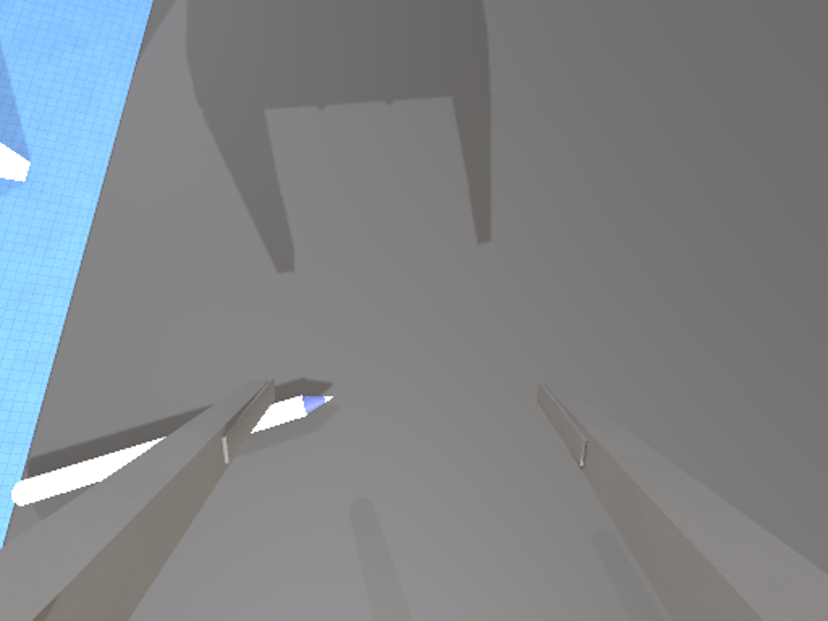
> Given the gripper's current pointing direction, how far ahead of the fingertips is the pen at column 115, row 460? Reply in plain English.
Roughly 14 millimeters ahead of the tips.
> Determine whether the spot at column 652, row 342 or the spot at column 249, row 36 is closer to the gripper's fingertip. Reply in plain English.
The spot at column 652, row 342 is the closer one.
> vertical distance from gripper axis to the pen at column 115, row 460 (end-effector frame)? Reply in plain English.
Shift 39 millimeters down to line up.
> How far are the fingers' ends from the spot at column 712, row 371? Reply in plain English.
215 millimeters away.
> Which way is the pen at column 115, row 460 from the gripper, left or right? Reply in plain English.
My answer: left.
